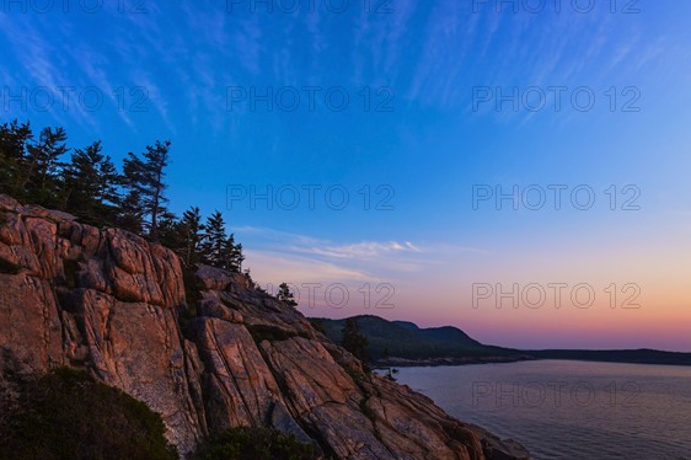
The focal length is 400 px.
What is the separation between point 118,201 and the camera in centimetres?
5816

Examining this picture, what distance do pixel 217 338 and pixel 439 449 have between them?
17.8 m

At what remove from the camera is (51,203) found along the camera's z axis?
4388 cm

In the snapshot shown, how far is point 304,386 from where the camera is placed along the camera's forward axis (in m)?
28.9

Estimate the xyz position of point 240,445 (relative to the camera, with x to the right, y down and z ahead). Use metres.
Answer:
(-5.26, 10.80, 19.76)

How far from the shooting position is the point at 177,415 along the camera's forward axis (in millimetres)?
21988

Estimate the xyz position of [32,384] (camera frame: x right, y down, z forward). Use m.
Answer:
(-14.16, 6.99, 17.90)

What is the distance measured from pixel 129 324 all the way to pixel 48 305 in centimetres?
438

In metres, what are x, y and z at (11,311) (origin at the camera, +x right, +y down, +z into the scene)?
(-17.43, 4.28, 20.66)

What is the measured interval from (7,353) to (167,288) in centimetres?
1149

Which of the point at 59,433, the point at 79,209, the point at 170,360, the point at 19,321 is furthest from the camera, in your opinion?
the point at 79,209

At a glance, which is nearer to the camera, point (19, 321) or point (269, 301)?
point (19, 321)

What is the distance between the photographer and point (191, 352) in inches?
1037

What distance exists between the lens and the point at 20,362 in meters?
19.0

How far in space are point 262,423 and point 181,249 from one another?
1489 inches

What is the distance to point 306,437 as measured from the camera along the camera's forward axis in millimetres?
23948

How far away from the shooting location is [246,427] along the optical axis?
22351 millimetres

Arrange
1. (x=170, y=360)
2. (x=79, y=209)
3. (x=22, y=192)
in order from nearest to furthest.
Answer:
(x=170, y=360) < (x=22, y=192) < (x=79, y=209)

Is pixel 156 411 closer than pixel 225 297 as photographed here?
Yes

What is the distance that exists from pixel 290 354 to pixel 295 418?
6447 millimetres

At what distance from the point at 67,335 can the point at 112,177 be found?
1696 inches

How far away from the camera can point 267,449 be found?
19.8m

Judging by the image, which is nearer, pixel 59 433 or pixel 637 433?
pixel 59 433
